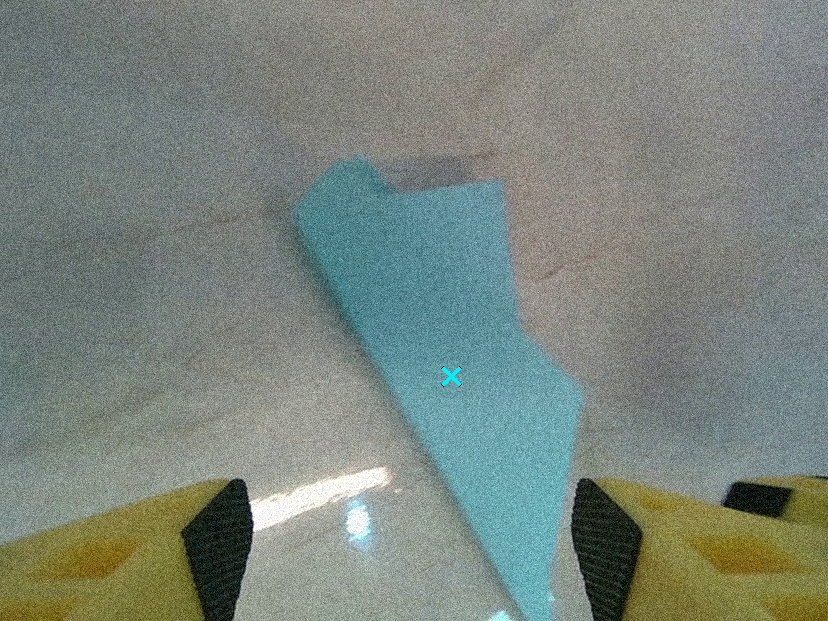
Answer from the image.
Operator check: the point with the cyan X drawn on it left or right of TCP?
right
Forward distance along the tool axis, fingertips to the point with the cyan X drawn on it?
approx. 0.085 m
